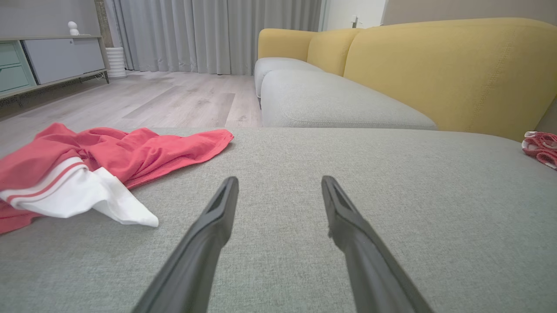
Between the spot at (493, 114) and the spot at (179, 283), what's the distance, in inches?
37.1 inches
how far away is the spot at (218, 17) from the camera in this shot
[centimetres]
310.9 centimetres
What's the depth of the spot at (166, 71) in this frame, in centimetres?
337.8 centimetres
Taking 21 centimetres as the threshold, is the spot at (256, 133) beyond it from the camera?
yes
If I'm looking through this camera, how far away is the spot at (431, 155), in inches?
14.0 inches
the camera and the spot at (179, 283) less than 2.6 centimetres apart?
no
